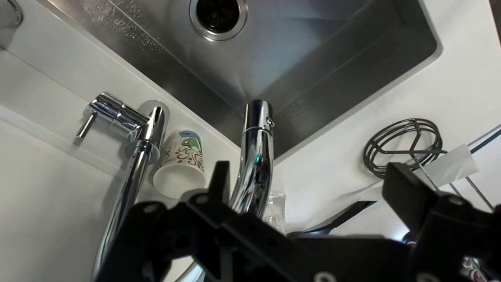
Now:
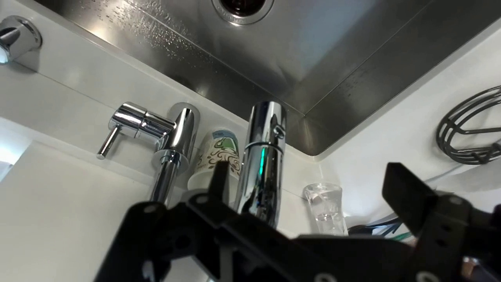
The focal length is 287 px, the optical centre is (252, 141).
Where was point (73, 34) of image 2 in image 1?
[59, 20]
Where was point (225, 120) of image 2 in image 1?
[192, 121]
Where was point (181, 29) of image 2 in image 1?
[156, 34]
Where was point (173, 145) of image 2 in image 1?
[146, 137]
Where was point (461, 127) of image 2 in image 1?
[382, 147]
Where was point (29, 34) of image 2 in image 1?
[11, 10]
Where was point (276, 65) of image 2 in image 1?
[237, 80]
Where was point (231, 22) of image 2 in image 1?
[204, 36]
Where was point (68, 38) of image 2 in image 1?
[52, 23]
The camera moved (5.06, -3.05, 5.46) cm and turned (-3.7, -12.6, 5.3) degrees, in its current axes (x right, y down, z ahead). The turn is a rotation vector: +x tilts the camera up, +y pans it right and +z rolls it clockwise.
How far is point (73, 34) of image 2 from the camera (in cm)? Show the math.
Same point in image 1: (59, 20)
Lens distortion: small
Without the rotation = (59, 20) rotated by (3.7, 12.6, -5.3) degrees = (127, 27)
Parallax in x = 127 − 73 = 54 px
Pixels from centre = 127 − 252 = -125 px
Depth = (focal length × move right − pixels from centre × move ahead) / parallax = (287 × 5.06 − (-125) × 5.46) / 54 = (1452.22 − (-682.5)) / 54 = 2134.72 / 54 = 39.5 cm
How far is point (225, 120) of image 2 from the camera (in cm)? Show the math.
Same point in image 1: (192, 121)
Lens distortion: small
Without the rotation = (192, 121) rotated by (3.7, 12.6, -5.3) degrees = (253, 106)
Parallax in x = 253 − 225 = 28 px
Pixels from centre = 253 − 252 = 1 px
Depth = (focal length × move right − pixels from centre × move ahead) / parallax = (287 × 5.06 − 1 × 5.46) / 28 = (1452.22 − 5.46) / 28 = 1446.76 / 28 = 51.7 cm
